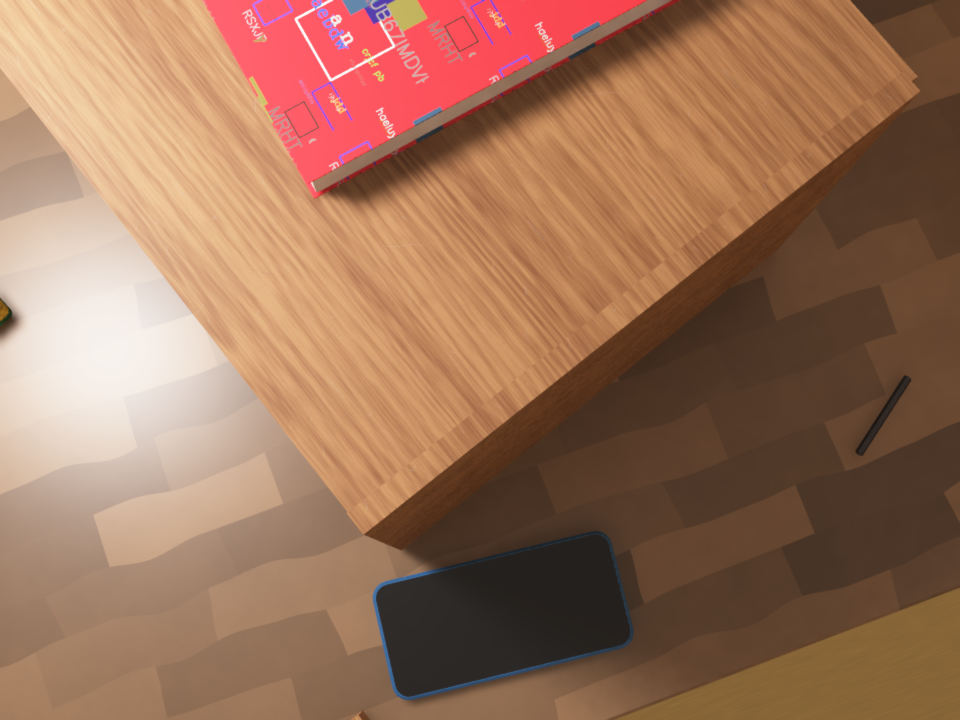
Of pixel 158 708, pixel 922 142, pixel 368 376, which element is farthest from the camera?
pixel 922 142

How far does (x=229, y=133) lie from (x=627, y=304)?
0.592 feet

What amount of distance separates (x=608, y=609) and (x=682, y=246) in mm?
317

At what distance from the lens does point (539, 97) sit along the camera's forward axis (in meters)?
0.59

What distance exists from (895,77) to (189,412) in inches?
18.31

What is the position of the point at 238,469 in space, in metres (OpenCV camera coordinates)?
(-0.146, 0.066, 0.856)

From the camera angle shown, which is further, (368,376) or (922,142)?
(922,142)

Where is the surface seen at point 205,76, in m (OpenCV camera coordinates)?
(-0.115, -0.119, 0.596)

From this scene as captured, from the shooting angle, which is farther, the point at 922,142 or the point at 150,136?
the point at 922,142

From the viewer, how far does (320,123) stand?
0.57 meters

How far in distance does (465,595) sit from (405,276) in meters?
0.31

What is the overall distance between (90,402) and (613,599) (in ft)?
1.11

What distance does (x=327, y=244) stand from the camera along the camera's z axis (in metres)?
0.58

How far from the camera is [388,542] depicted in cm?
70.7

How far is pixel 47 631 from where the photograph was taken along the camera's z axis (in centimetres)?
84.1

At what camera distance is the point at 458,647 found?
832 mm

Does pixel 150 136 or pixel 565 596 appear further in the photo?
pixel 565 596

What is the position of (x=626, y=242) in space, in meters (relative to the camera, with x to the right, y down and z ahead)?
(0.060, -0.049, 0.585)

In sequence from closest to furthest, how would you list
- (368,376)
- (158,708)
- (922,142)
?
(368,376), (158,708), (922,142)

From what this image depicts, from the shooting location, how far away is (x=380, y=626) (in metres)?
0.83

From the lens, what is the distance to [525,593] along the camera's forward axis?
837 millimetres

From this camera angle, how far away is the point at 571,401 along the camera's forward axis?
29.69 inches

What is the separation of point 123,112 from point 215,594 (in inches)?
13.76
